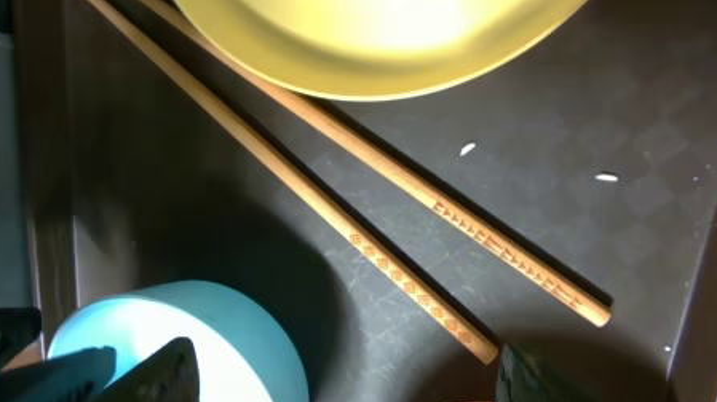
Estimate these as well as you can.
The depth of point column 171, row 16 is 8.4 inches.
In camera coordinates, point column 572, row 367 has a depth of 7.7 inches.
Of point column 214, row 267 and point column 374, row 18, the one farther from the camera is point column 214, row 267.
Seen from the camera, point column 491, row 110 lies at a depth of 7.3 inches.
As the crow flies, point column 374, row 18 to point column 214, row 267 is 5.1 inches.
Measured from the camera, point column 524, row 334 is 7.9 inches away.
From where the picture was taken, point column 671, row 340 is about 7.2 inches away.
